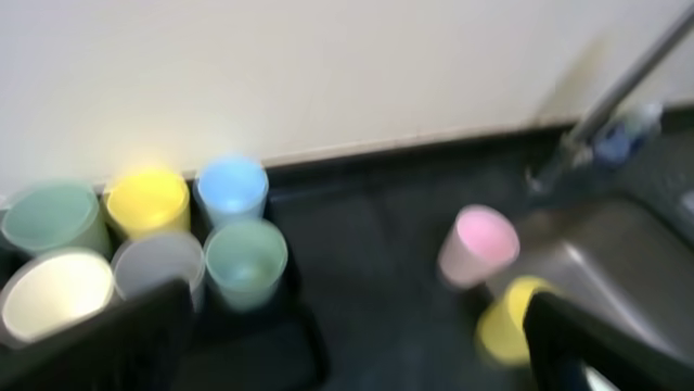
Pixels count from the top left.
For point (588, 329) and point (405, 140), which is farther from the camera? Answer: point (405, 140)
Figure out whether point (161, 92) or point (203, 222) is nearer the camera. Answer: point (161, 92)
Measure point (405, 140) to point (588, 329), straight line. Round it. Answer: about 19 in
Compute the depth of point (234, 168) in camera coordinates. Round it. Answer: about 16 in
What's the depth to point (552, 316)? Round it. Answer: about 3 in
